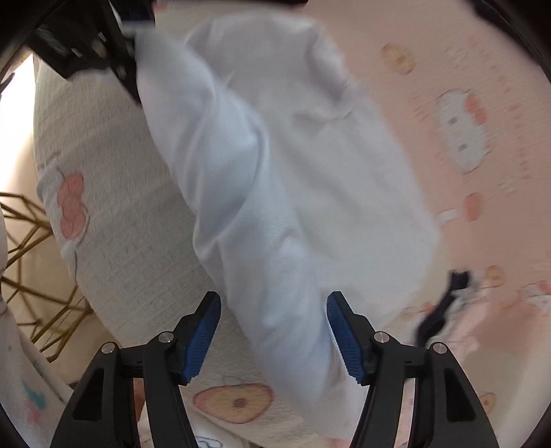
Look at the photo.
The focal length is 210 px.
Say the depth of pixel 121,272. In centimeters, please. ~13 centimeters.
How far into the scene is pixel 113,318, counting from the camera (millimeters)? ~124 millimeters.
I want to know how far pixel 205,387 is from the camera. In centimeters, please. ~15 centimeters.
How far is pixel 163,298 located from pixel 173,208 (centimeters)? ~7 centimeters.
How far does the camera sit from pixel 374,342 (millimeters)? ~71 millimeters.
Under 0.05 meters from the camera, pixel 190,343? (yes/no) No.
